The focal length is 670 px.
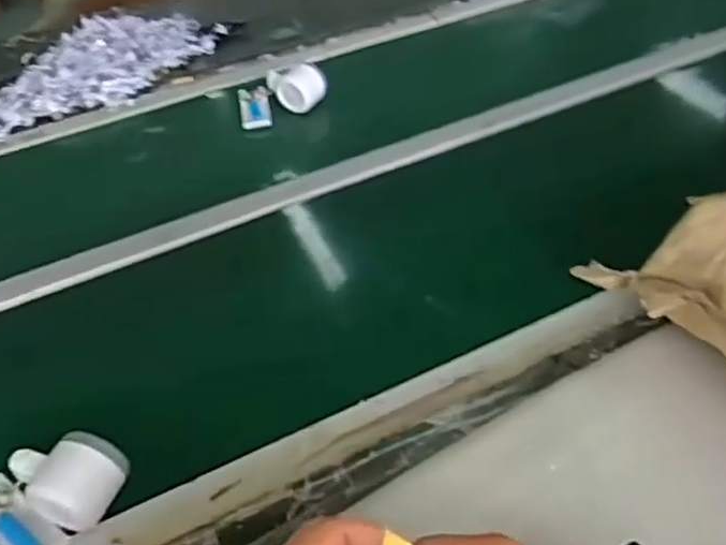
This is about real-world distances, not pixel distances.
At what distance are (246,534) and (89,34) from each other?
2.913 feet

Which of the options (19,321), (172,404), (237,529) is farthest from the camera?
(172,404)

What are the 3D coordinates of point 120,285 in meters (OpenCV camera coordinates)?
(-0.288, 0.015, 0.802)

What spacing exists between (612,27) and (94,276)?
136.8cm

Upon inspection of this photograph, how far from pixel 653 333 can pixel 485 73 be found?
0.801 meters

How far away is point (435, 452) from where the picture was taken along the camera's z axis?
534 mm

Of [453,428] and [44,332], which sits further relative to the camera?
[44,332]

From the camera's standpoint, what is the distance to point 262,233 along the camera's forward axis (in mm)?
857

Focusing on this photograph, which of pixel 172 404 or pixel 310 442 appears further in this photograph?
pixel 172 404

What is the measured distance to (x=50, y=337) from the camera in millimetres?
775

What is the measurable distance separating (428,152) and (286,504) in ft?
1.649

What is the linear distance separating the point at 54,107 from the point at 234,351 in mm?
476

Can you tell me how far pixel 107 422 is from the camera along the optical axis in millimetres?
813

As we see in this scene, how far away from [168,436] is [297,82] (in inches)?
19.67

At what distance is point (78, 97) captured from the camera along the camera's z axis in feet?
3.275

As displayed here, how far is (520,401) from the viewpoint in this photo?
1.860 feet

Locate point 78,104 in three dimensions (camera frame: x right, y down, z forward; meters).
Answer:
(-0.428, -0.255, 1.002)

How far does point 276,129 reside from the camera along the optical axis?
949mm

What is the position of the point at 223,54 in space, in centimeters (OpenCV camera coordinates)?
(-24.3, -38.2, 114.7)

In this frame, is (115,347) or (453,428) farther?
(115,347)

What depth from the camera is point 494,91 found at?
1.294 metres

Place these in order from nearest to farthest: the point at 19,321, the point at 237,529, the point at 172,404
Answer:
the point at 237,529, the point at 19,321, the point at 172,404

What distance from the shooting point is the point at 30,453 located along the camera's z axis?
1.728 ft
